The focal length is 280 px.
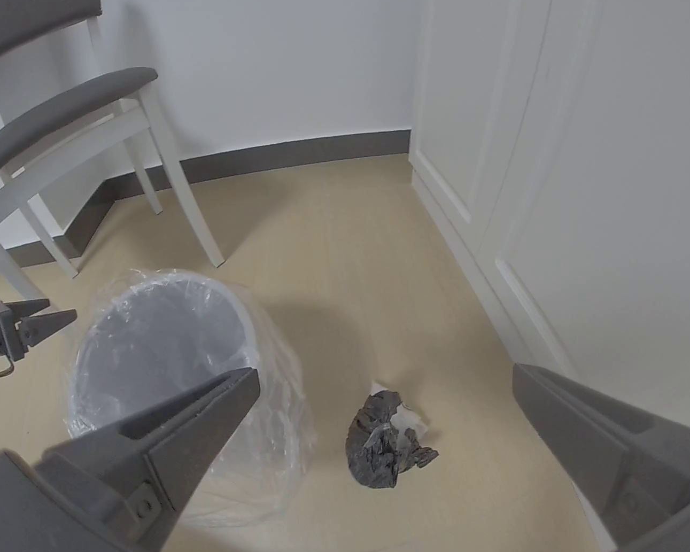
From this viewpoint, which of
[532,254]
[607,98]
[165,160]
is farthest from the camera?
[165,160]

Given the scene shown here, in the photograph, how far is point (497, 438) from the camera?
0.376 meters

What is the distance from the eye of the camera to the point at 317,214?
744mm

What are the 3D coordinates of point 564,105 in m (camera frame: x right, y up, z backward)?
(0.234, 0.178, -0.206)

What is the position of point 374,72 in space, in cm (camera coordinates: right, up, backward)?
(7.7, 61.1, -69.8)

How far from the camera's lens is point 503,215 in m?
0.377

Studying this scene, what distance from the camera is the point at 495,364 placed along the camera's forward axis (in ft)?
1.489

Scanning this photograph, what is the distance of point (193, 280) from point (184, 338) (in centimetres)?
11.4

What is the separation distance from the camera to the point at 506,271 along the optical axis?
0.400 meters

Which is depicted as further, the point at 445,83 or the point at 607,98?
the point at 445,83

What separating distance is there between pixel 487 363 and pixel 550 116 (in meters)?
0.411

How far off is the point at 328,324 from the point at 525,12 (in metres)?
0.583

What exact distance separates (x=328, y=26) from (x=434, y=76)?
0.375 meters

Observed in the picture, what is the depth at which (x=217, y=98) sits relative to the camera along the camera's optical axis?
2.272 feet

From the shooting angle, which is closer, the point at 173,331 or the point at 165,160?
the point at 173,331

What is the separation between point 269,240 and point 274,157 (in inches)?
14.21

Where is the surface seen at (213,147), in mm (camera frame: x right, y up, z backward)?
(-443, 405, -813)

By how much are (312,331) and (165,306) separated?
26.5 cm

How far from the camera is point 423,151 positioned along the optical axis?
63.5 cm

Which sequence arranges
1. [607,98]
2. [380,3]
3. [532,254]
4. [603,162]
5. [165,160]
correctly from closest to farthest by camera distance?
1. [607,98]
2. [603,162]
3. [532,254]
4. [165,160]
5. [380,3]

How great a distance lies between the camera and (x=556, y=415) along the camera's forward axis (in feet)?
0.210

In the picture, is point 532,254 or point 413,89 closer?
point 532,254

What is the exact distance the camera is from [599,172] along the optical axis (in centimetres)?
19.1
